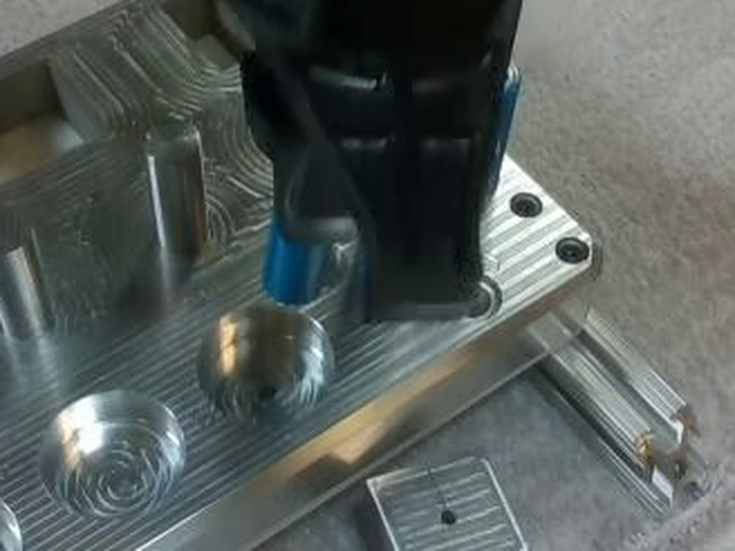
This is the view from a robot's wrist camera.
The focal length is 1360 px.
<question>So how far is the spot at pixel (547, 478) from the spot at pixel (606, 529) in millimetres? Format: JSON</question>
<answer>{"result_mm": 25}</answer>
<question>Camera distance of the spot at pixel (606, 529) in millimetres? Format: JSON</question>
<answer>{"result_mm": 437}</answer>
<question>What's the z-distance of the spot at pixel (140, 57) from the camera in millimetres? Format: JSON</question>
<answer>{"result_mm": 468}</answer>
<question>For this photo, is the spot at pixel (706, 256) or the spot at pixel (180, 245) closer to the camera? Format: JSON</question>
<answer>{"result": "spot at pixel (180, 245)"}</answer>
<question>For this image, determine the depth of the spot at pixel (308, 368). Report lengths in millimetres. Format: JSON</question>
<answer>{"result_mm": 401}</answer>
<question>Find the distance between the spot at pixel (547, 478) and the camera. Report lengths in millimetres. Format: JSON</question>
<answer>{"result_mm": 447}</answer>
